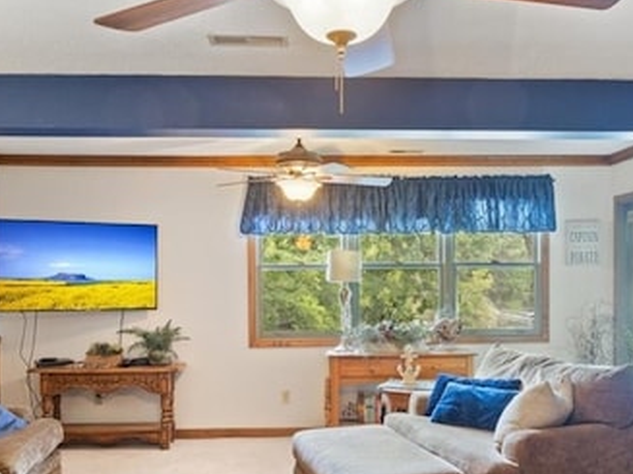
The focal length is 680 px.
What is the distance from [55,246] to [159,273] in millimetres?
876

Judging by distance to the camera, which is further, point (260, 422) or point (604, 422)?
point (260, 422)

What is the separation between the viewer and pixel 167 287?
5.86m

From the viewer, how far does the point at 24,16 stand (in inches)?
109

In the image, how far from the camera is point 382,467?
324 centimetres

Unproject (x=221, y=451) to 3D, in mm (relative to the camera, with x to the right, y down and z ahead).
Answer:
(-751, 1704, 5245)

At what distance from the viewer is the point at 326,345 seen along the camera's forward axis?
5944 mm

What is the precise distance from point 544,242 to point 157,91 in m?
3.93

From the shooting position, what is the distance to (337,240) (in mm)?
6123

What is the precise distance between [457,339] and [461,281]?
54 cm

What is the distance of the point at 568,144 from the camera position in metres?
5.50

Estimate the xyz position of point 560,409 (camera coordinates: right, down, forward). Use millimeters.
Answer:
(1217, 863, 3325)

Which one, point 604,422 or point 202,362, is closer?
point 604,422

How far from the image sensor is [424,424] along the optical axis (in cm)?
402

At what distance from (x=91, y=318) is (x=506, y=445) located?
3823 millimetres

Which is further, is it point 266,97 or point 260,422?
point 260,422

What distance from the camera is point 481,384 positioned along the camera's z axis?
13.6ft

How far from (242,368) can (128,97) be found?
9.71ft

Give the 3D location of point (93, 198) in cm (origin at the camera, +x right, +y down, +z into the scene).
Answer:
(-191, -32, 590)

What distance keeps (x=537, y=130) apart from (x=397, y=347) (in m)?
2.42

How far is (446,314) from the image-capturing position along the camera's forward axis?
6.06m
